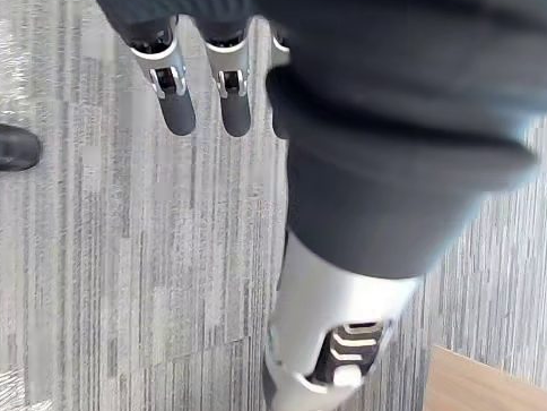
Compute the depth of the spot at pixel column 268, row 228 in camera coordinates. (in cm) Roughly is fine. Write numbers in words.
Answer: eighty-one centimetres
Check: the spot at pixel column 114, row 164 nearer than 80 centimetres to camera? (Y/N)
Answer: Y
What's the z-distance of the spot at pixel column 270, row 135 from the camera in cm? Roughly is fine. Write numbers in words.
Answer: seventy-eight centimetres
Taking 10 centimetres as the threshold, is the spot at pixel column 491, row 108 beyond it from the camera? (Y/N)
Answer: N
